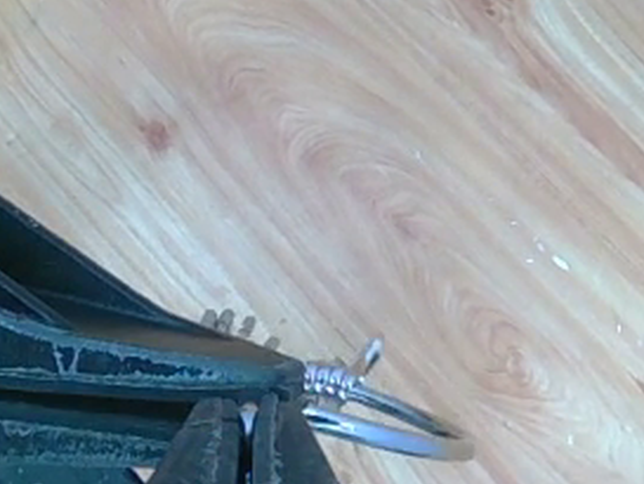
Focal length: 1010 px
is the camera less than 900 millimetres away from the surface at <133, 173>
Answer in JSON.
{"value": true}
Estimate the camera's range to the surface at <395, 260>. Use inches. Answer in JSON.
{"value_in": 18.6}
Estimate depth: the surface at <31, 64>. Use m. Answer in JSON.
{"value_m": 0.504}
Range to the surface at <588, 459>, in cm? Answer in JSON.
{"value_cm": 45.3}
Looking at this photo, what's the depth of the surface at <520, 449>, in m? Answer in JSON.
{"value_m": 0.456}
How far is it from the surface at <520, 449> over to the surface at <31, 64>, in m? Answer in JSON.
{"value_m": 0.300}
